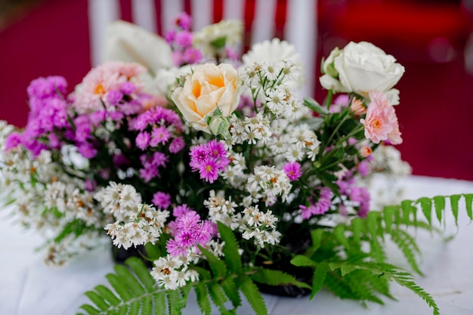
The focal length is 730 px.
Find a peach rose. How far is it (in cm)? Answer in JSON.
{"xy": [207, 94], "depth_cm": 59.3}
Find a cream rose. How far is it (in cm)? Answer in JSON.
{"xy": [363, 69], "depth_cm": 61.4}
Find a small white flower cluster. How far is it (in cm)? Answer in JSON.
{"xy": [137, 225], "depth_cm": 59.4}
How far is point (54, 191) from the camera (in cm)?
70.3
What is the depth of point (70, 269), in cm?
76.9
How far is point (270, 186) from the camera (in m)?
0.61
